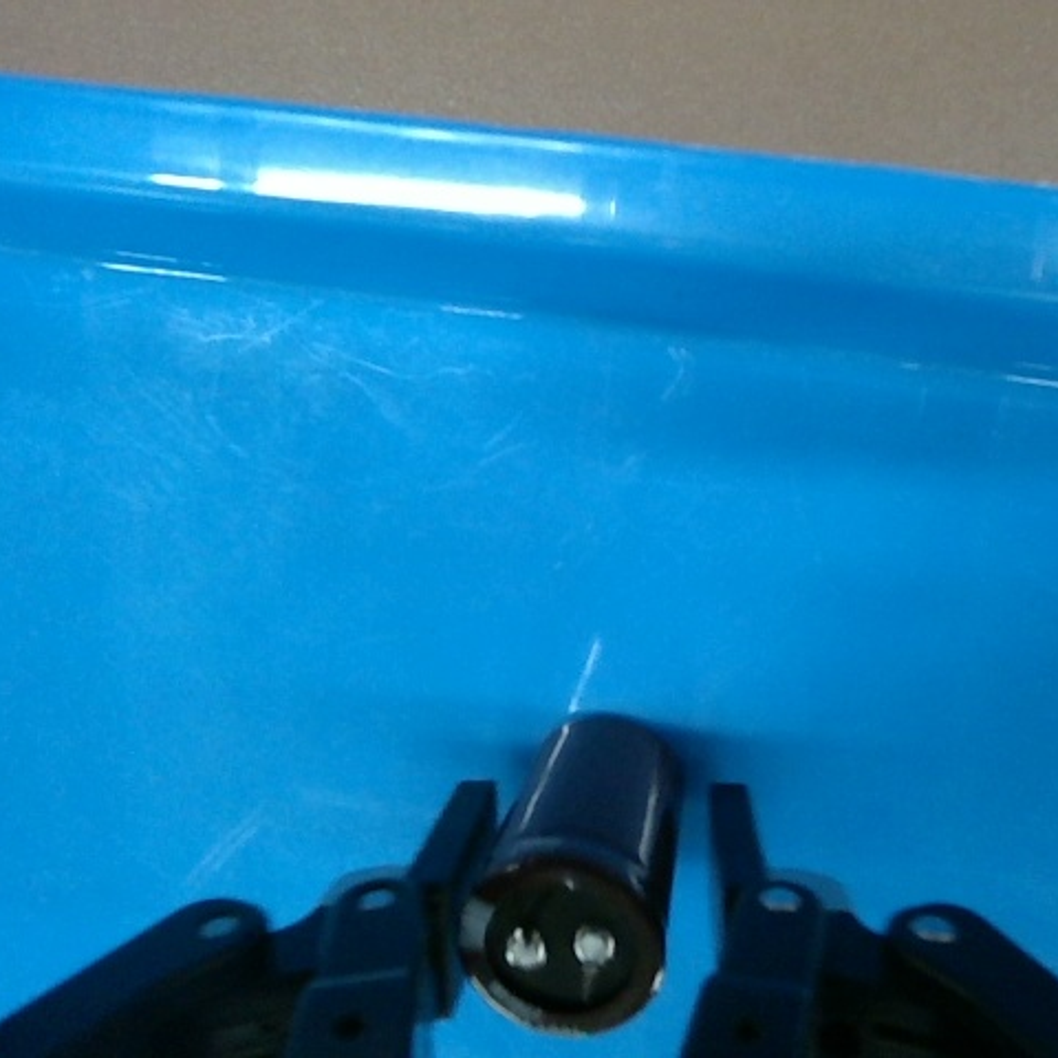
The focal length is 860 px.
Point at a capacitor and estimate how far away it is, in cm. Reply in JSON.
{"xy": [585, 849], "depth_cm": 11.8}
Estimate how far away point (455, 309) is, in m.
0.144
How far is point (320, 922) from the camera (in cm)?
12.1
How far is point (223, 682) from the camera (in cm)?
16.7
